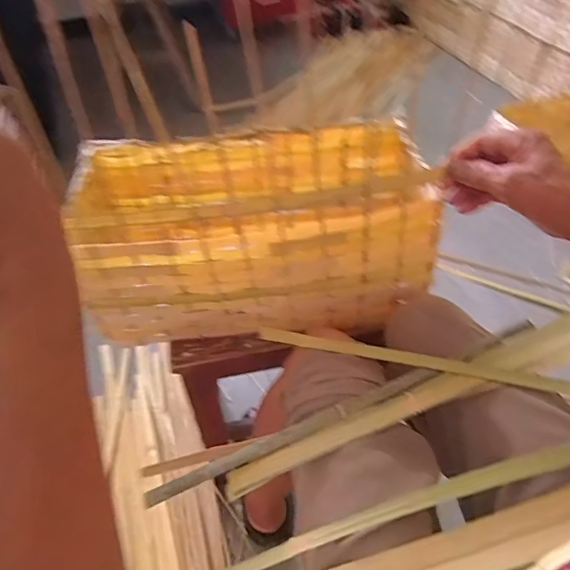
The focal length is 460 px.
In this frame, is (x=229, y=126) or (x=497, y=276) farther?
(x=229, y=126)

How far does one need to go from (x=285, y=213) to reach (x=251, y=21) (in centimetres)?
225.9

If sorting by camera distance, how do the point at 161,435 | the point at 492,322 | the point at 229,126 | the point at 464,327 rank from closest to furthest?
the point at 464,327, the point at 161,435, the point at 492,322, the point at 229,126

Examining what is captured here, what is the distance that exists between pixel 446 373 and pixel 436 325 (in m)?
0.05

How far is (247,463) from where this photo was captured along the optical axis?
0.41 meters

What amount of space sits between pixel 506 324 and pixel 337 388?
2.683ft

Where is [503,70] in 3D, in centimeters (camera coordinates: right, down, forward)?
(91.0, -89.3, 193.0)

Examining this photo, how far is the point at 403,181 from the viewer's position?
462mm

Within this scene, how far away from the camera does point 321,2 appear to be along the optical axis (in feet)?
7.99

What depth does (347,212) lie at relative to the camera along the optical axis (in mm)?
462

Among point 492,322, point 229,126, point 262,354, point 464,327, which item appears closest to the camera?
point 464,327

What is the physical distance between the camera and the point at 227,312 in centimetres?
56.2

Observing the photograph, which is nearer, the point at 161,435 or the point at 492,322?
the point at 161,435

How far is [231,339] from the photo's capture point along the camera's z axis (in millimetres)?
609

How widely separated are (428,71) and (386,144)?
4.852 feet

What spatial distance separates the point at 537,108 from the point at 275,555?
1490mm

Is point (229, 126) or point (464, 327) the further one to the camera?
point (229, 126)

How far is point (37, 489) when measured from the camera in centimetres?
19.0

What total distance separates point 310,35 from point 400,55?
586 mm

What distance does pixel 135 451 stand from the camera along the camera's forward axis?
2.923 feet

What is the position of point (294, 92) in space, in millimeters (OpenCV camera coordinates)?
(42, -855, 2064)

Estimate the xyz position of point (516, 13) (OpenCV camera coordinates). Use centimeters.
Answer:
(89.3, -104.8, 179.0)

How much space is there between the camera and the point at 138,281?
0.51 m
